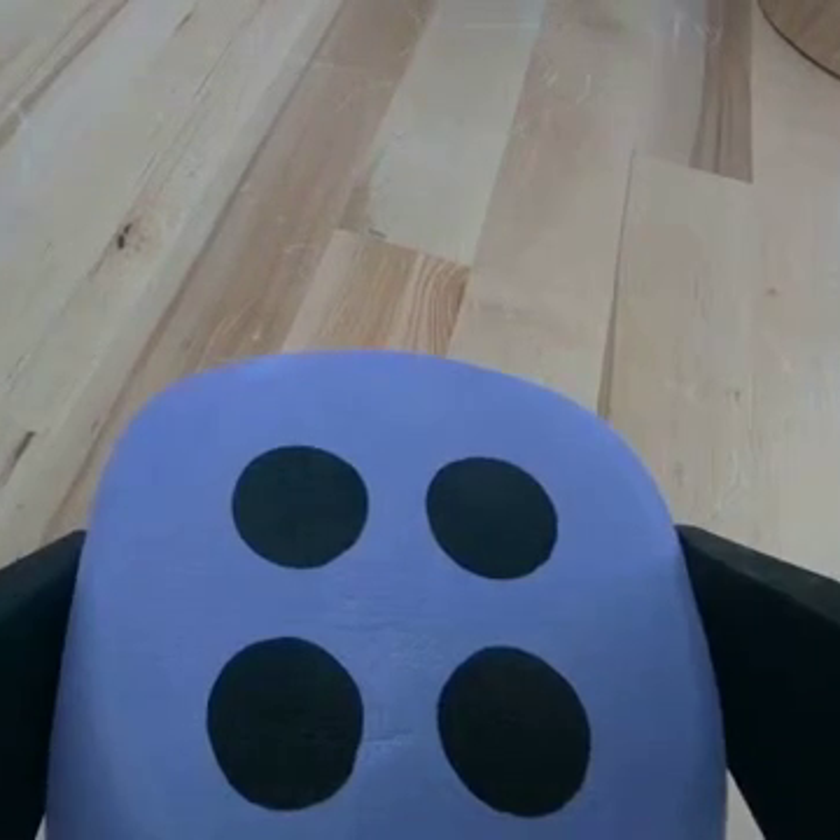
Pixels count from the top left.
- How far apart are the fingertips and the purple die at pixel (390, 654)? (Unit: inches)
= 1.0
